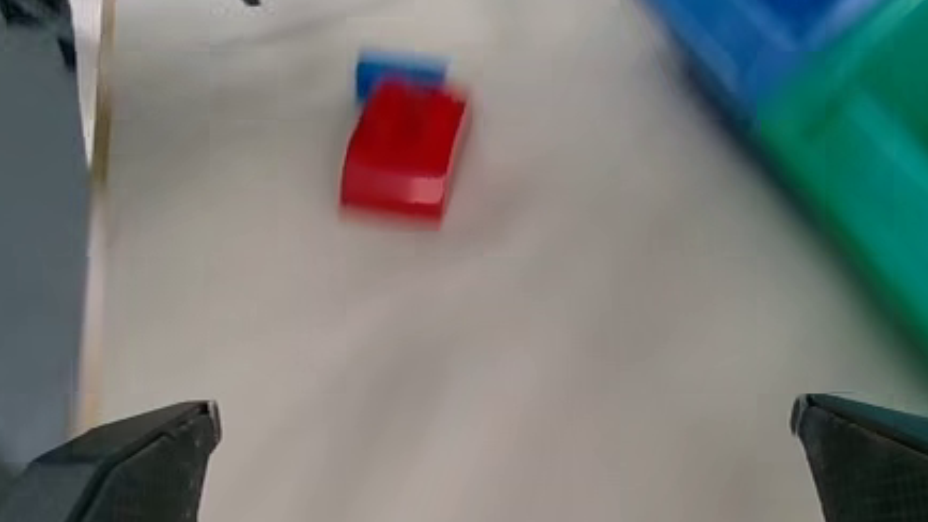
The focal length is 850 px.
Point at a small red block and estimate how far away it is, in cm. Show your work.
Position in the image: (405, 144)
Edges: (352, 140), (453, 156)
Apparent size = √((453 − 352)² + (156 − 140)²) = 102 px
Real size ≈ 3.1 cm
Depth = focal length × real size ÷ apparent size = 850 × 3.1 ÷ 102 = 25.8 cm
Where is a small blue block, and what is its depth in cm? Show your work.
Position in the image: (377, 65)
Edges: (356, 78), (445, 78)
Apparent size = 445 − 356 = 89 px
Real size ≈ 3.1 cm
Depth = focal length × real size ÷ apparent size = 850 × 3.1 ÷ 89 = 29.6 cm
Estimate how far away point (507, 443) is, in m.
0.203
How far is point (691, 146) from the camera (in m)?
0.295
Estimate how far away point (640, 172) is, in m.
0.283
